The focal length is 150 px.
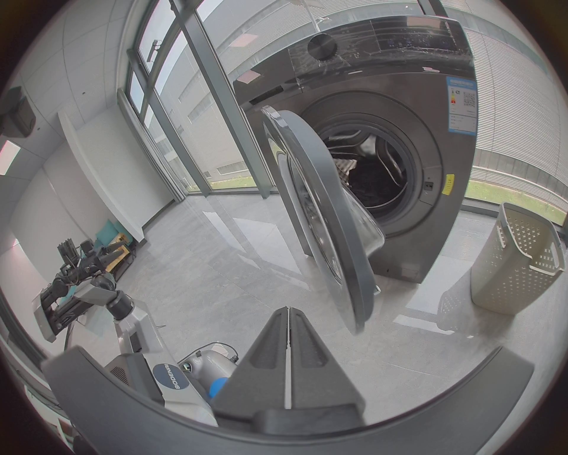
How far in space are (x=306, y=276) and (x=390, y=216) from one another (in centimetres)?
50.0

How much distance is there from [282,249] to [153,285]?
1356 mm

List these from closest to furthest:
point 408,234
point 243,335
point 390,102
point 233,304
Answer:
point 390,102 < point 408,234 < point 243,335 < point 233,304

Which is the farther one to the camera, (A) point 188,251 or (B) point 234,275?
(A) point 188,251

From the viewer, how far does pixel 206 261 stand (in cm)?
114.2

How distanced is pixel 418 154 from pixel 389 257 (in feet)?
1.27

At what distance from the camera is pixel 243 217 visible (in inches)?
56.23

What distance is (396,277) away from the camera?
0.55 meters

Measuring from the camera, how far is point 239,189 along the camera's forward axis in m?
1.93

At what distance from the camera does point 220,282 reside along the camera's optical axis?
926 mm

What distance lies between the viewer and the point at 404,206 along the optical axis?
1.156 ft

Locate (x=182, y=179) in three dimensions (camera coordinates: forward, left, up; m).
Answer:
(2.889, 2.220, 1.023)

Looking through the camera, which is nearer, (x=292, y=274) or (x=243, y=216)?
(x=292, y=274)

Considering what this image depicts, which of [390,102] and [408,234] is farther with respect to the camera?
[408,234]

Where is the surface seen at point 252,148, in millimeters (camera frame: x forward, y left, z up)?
(1291, 287, 709)

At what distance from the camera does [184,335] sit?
2.276 feet

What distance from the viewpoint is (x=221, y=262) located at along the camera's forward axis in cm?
107.4

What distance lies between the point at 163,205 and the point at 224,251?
9.584ft

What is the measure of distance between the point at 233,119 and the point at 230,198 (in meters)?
1.05

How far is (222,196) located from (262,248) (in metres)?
1.49

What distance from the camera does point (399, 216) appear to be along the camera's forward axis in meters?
0.38

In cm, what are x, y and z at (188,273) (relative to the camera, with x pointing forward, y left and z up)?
(110.4, 78.5, -38.2)

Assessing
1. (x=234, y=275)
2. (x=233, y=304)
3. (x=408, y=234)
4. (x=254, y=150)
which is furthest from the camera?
(x=254, y=150)
